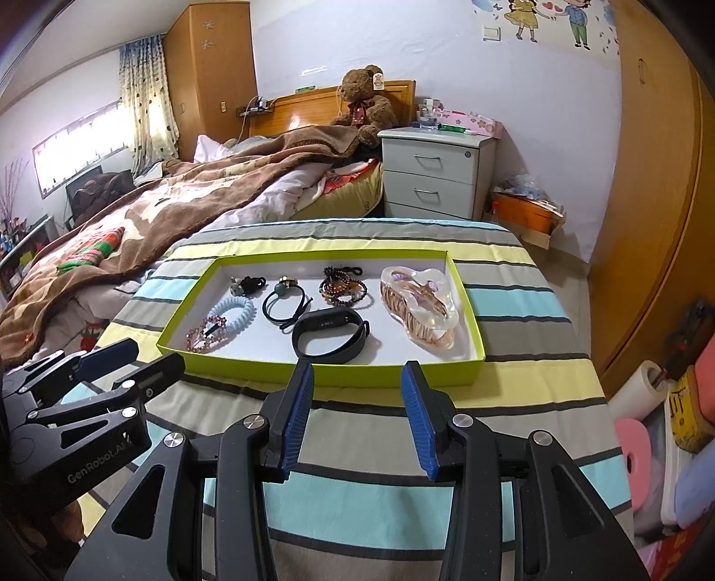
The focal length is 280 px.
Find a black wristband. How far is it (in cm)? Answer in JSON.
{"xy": [341, 315], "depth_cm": 24.1}
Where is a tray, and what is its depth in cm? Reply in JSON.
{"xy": [254, 364], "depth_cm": 18.8}
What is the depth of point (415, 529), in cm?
11.8
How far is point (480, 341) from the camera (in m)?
0.186
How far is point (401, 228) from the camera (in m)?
0.401
